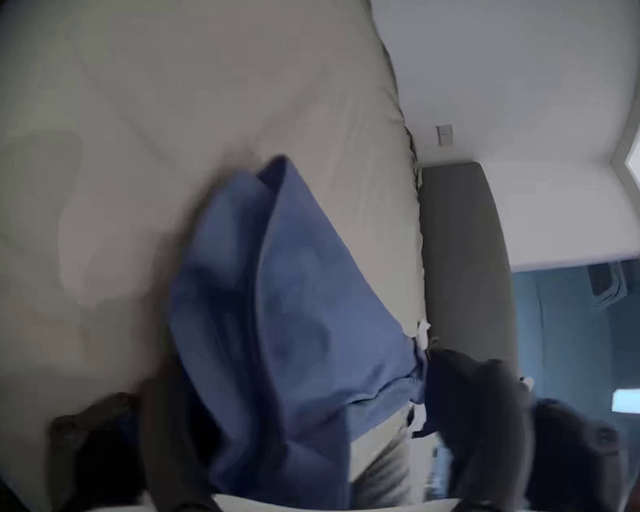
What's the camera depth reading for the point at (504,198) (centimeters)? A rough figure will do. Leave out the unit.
121

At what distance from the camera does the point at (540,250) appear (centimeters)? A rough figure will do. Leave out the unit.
97

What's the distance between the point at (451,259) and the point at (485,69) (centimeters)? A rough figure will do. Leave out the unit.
111

